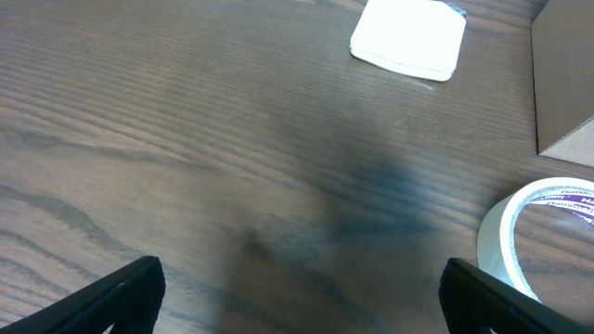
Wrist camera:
The lateral offset of the tape roll from the gripper fingertips is 15.3 cm to the right.
Along the gripper's pointing direction, the tape roll lies ahead of the fingertips by 7.6 cm.
